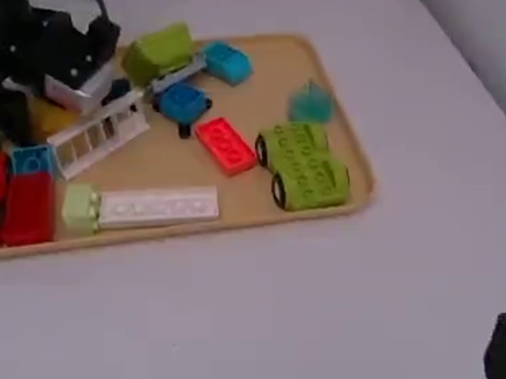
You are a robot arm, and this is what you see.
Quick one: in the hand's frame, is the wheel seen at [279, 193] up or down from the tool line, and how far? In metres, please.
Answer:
0.151 metres down
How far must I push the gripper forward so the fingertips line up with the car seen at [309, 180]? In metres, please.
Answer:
around 0.320 metres
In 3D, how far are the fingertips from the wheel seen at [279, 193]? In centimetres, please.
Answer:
around 34.8 centimetres
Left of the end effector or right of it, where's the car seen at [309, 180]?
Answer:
right
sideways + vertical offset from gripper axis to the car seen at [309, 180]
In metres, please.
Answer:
0.060 metres right and 0.142 metres down
